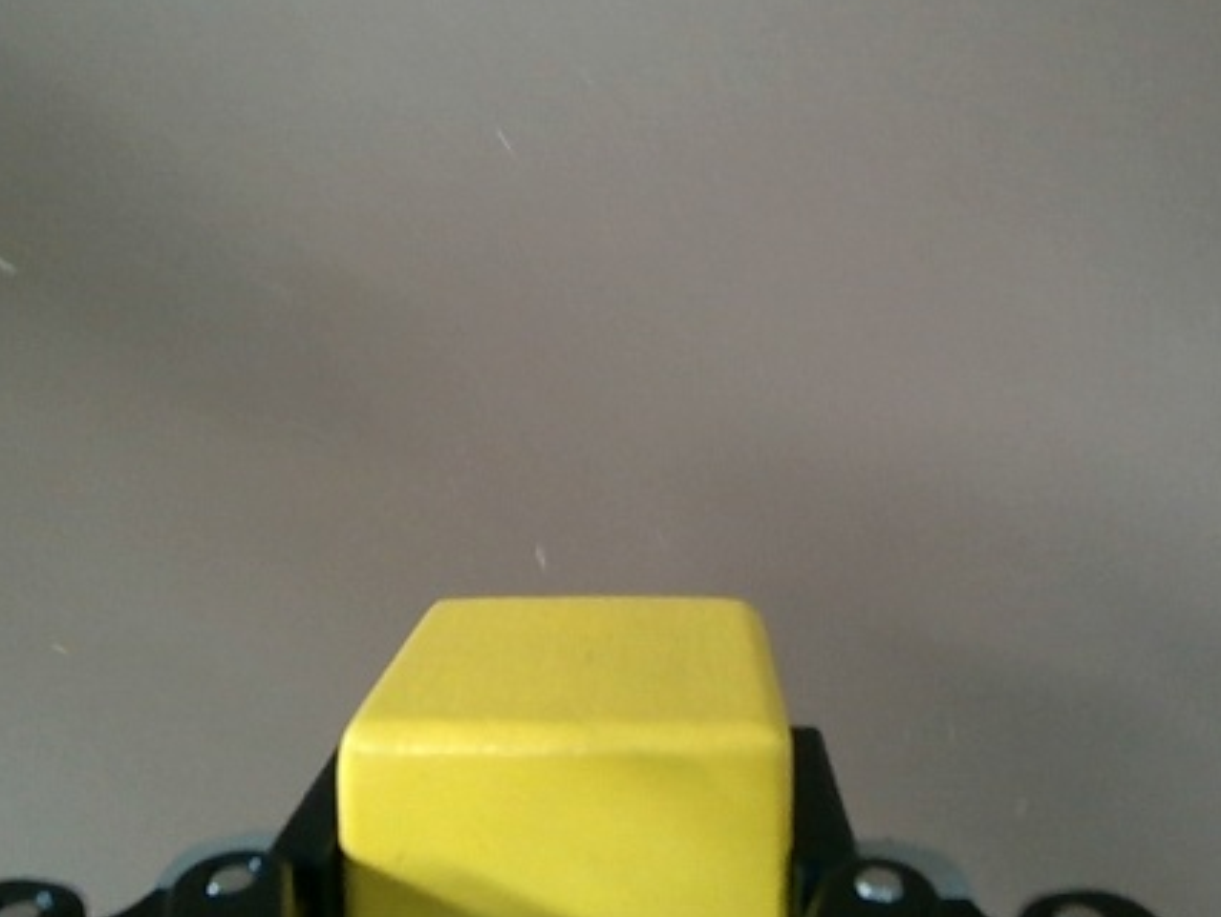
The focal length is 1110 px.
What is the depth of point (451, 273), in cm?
37.5
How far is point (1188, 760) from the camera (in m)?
0.376
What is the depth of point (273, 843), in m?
0.126
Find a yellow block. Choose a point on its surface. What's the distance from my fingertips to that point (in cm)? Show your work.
Where the fingertips would meet: at (593, 786), depth ≈ 16.4 cm
Yellow block: at (566, 766), depth ≈ 11.9 cm
Ahead = object depth - fingertip depth = 11.9 - 16.4 = -4.5 cm
Right of the fingertips ≈ 0.0 cm
Down from the fingertips ≈ -1.8 cm
Distance = √(ahead² + right² + down²) = √((-4.5)² + 0.0² + (-1.8)²) = 4.8 cm
